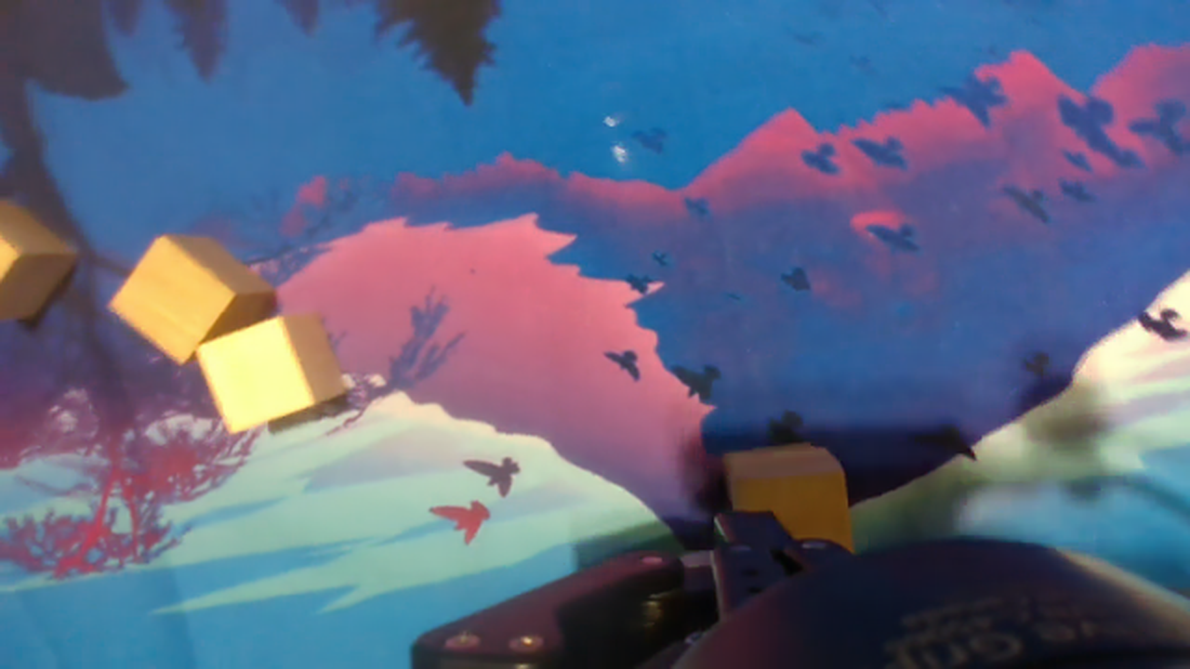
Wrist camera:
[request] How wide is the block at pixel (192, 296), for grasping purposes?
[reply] about 3.6 centimetres
